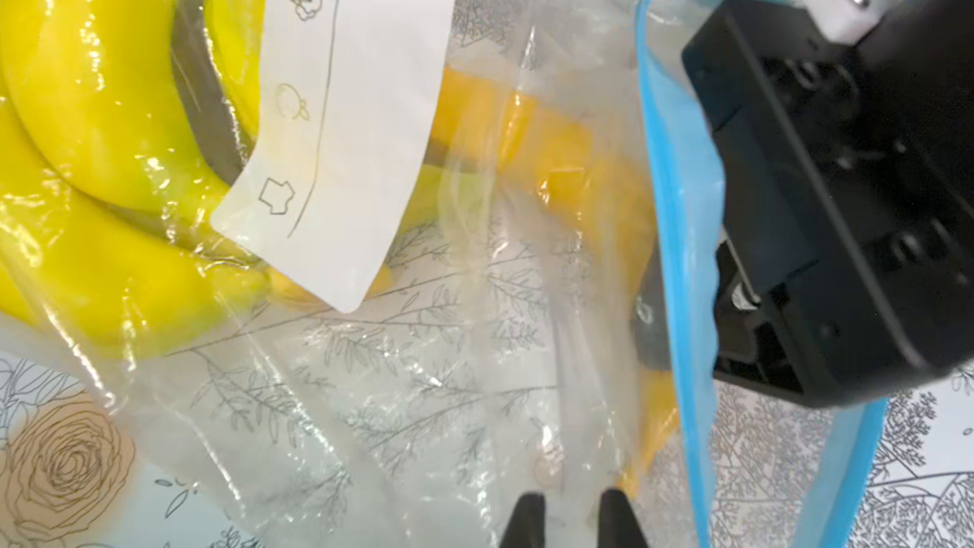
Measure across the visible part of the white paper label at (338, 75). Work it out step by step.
Actual size: about 5.0 cm
Opposite edges: (260, 43), (434, 116)
Size in pixels = sqrt((434 - 260)^2 + (116 - 43)^2) = 189 px
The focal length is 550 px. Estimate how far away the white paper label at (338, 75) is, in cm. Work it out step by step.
Depth = focal length * actual size / size in pixels = 550 * 5.0 / 189 = 14.6 cm
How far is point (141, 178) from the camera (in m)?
0.151
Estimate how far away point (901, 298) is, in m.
0.081
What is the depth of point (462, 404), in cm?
18.7
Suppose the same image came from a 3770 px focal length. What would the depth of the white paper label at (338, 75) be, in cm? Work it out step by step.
Depth = focal length * actual size / size in pixels = 3770 * 5.0 / 189 = 99.7 cm
